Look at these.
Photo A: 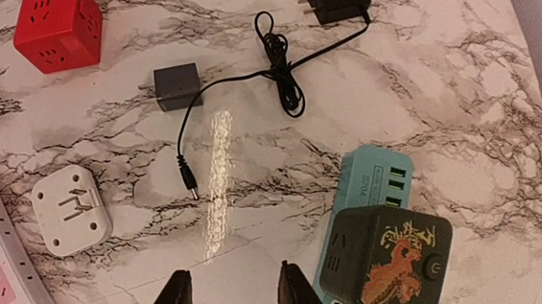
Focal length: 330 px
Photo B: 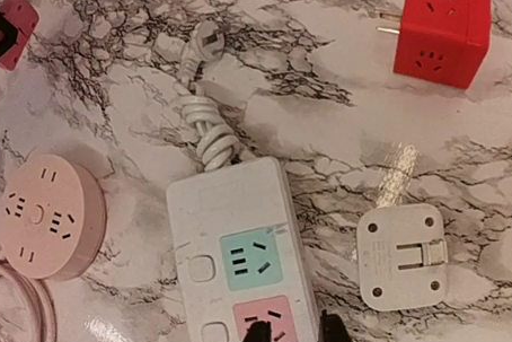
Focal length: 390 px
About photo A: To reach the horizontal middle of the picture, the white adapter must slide right.
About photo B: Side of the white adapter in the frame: right.
